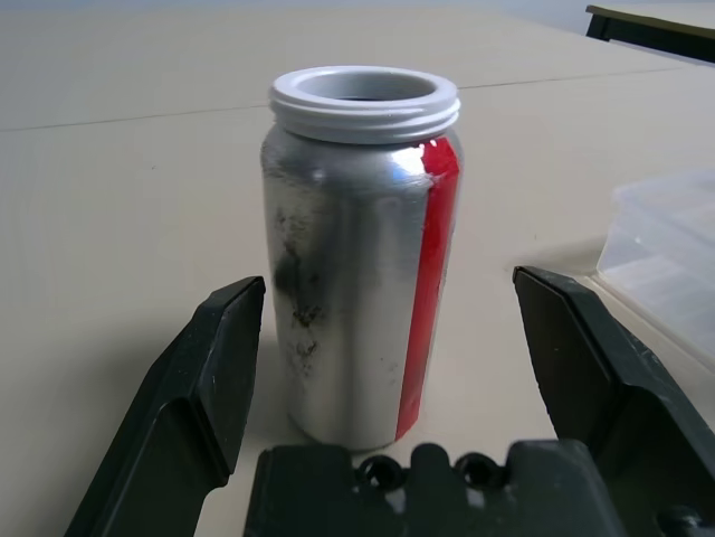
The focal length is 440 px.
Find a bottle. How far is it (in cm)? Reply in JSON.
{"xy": [364, 257], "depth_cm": 10.7}
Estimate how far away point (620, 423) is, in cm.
7.8
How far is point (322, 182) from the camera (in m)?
0.098
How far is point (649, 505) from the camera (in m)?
0.071
